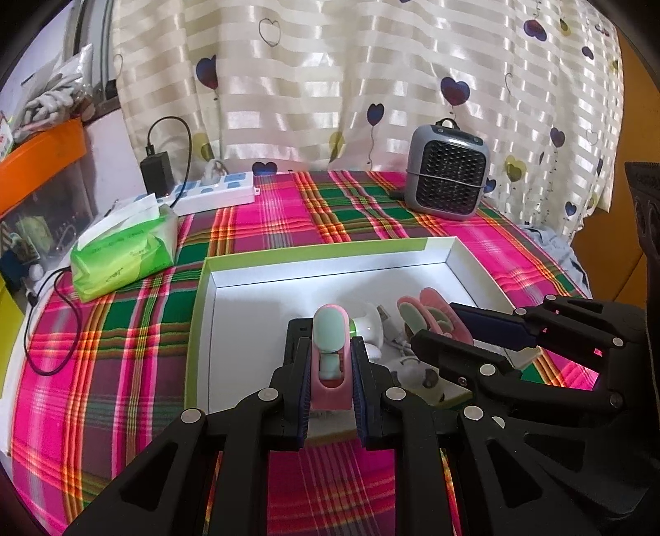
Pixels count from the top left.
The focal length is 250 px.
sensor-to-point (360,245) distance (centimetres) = 21.7
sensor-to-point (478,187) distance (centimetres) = 29.3
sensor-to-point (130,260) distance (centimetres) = 19.9
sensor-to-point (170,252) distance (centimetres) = 21.9
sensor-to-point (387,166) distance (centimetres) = 47.4
